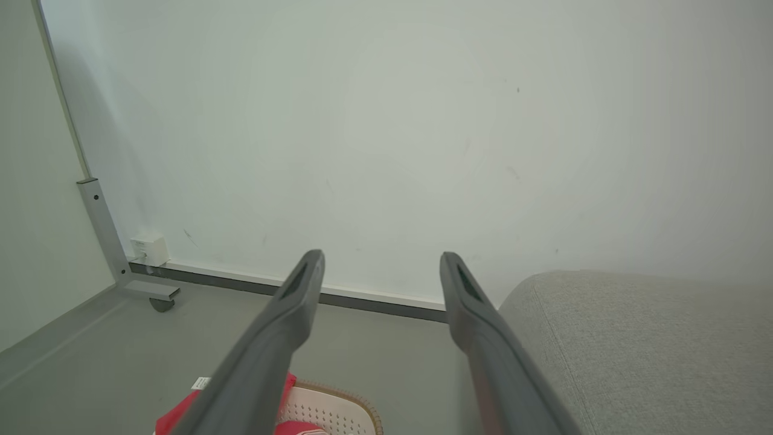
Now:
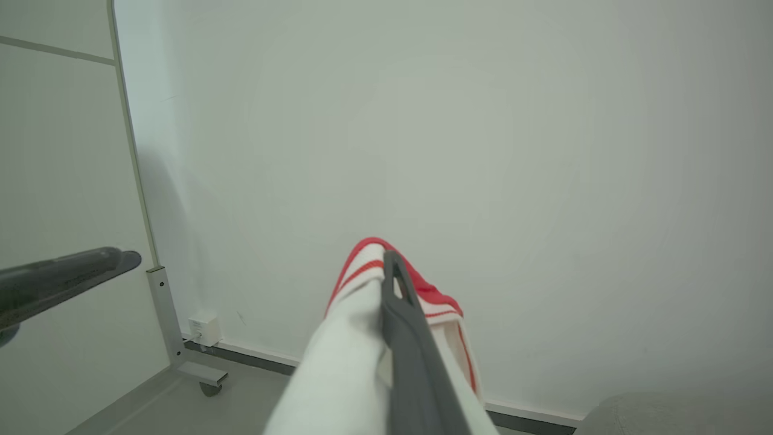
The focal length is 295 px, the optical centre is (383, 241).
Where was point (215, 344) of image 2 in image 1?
[162, 265]
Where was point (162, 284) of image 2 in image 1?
[96, 197]
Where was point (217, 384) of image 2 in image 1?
[169, 299]
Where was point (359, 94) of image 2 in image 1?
out of view
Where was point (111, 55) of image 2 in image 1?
out of view
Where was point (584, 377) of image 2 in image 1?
[511, 278]
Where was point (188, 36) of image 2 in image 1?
out of view
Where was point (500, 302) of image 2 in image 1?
[446, 213]
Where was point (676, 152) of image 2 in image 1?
[609, 73]
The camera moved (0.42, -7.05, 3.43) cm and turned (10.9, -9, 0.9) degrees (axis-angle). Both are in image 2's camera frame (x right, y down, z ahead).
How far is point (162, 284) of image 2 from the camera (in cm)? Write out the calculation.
Same point in image 1: (96, 197)
Lens distortion: too large to triangulate
Estimated depth ≈ 80.1 cm
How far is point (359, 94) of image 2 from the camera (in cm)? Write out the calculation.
Same point in image 1: out of view, so can't triangulate
Estimated depth ≈ 62.6 cm
